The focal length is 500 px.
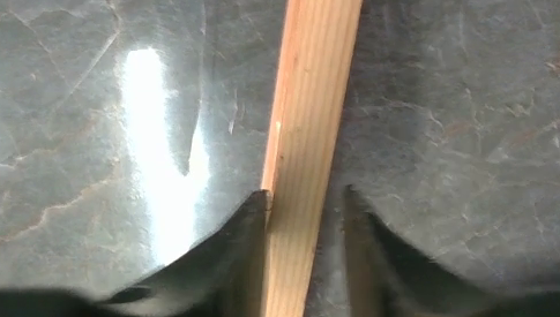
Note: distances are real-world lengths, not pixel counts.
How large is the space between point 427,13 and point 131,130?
10.1cm

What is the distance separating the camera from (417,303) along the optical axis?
0.066 meters

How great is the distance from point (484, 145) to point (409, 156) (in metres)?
0.024

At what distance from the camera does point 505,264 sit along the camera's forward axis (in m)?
0.170

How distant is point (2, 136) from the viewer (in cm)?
17.3

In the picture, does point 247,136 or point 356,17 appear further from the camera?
point 247,136

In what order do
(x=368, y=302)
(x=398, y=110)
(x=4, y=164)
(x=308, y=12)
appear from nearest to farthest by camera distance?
1. (x=368, y=302)
2. (x=308, y=12)
3. (x=398, y=110)
4. (x=4, y=164)

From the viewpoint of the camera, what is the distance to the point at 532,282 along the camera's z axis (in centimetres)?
17.1

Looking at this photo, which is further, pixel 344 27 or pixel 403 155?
pixel 403 155

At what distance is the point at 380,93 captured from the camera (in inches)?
6.08

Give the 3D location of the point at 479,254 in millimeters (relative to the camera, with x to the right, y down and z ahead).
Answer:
(69, 33, 169)

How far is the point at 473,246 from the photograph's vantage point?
168 mm

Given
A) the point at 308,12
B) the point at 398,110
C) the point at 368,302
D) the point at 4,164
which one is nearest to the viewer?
the point at 368,302

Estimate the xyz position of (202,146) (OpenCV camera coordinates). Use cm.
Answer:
(-2.5, -0.4, 16.7)

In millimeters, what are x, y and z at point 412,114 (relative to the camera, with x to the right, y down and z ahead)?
(42, -14, 156)

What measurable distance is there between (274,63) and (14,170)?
0.098m

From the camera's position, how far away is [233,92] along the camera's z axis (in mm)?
159

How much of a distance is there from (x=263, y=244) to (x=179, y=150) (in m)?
0.058

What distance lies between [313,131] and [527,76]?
6.9cm

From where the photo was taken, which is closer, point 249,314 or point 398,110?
point 249,314

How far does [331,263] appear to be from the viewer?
0.176m

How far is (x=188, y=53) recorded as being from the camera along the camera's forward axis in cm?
15.7

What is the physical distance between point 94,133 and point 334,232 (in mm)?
87
